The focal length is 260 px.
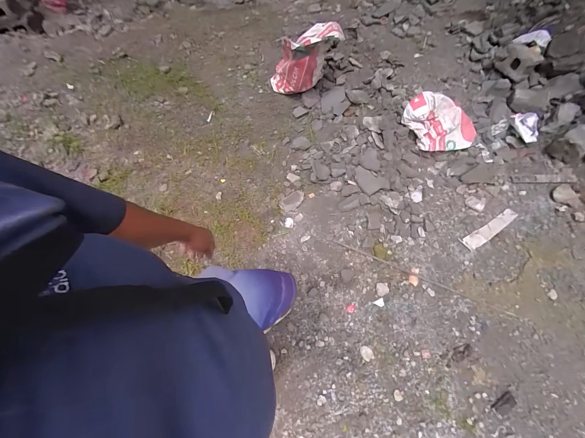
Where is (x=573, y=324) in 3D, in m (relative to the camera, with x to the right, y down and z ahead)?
(1.496, 0.562, 1.364)

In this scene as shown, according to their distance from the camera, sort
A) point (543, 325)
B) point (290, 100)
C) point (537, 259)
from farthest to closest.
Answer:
point (290, 100) > point (537, 259) > point (543, 325)

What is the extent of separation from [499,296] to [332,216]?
1.017 m

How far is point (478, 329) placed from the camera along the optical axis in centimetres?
135.6

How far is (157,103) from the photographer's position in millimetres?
1968

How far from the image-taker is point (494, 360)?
1.292 meters

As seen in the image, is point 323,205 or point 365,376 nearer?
point 365,376

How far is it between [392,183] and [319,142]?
587 millimetres

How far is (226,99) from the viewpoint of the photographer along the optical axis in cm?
198.9

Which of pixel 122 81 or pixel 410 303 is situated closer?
pixel 410 303

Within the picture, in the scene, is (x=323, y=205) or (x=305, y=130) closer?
(x=323, y=205)

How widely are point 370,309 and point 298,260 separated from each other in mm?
468

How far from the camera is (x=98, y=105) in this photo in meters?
2.076

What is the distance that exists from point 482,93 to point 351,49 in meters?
1.226

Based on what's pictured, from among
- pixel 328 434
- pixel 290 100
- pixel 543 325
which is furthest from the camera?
pixel 290 100

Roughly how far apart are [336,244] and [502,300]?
37.44 inches

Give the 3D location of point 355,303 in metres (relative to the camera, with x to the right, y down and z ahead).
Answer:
(0.343, 0.462, 1.396)

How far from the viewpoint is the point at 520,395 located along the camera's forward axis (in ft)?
4.018

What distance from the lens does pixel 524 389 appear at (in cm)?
123.7

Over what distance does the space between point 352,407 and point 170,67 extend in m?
2.765

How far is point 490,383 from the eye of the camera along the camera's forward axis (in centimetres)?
124.5

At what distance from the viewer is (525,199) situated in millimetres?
1753

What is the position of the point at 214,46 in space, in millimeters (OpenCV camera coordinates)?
(-736, -1622, 2409)
